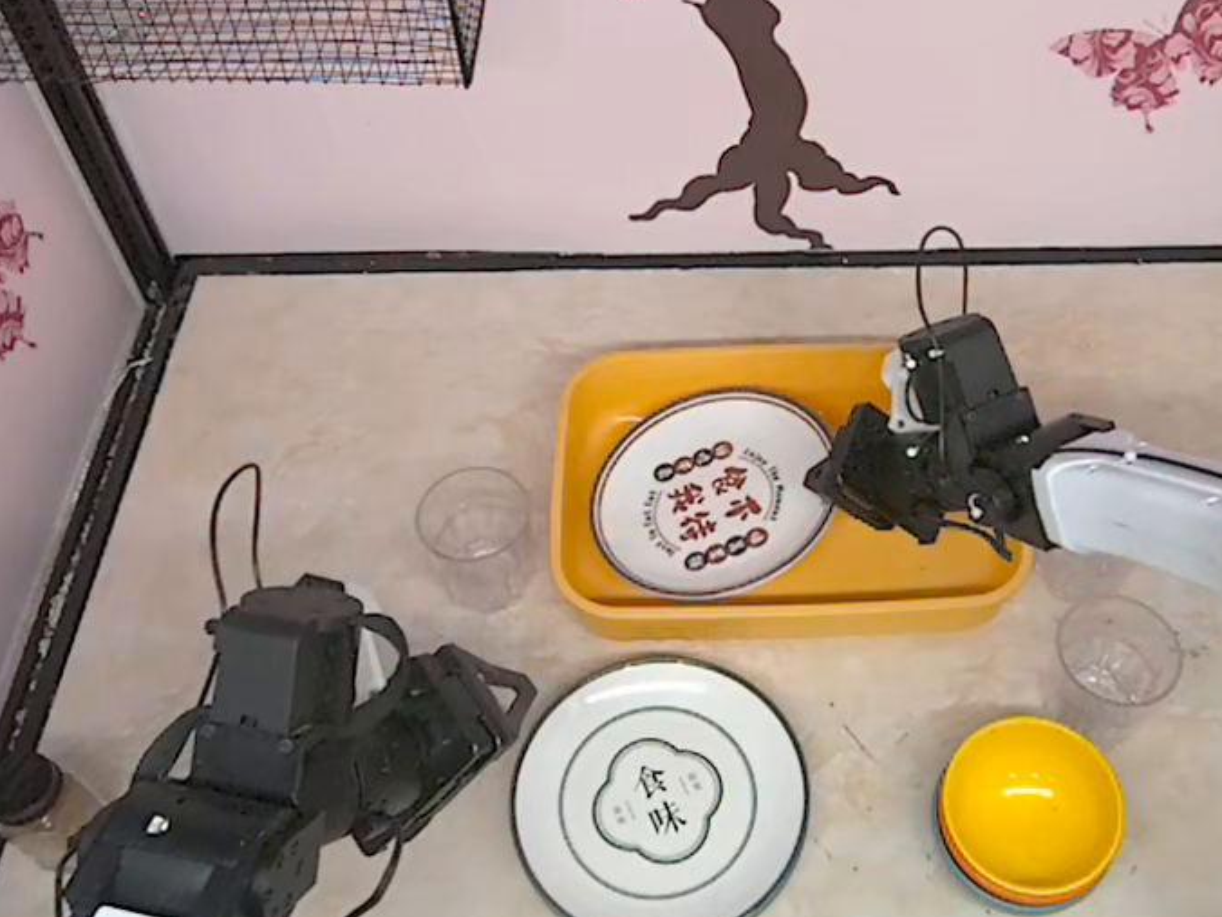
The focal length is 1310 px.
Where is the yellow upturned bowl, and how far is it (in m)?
(1031, 814), 0.873 m
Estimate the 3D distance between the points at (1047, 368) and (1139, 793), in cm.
39.0
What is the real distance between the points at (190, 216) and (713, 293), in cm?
52.6
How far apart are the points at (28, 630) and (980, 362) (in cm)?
78.8
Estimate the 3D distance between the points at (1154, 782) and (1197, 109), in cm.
59.4
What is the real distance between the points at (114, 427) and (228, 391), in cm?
12.6
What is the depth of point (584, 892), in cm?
85.1
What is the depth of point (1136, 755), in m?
0.933
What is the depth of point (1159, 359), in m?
1.168
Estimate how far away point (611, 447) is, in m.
1.070
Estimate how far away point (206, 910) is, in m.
0.520
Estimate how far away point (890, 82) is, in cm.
115.5
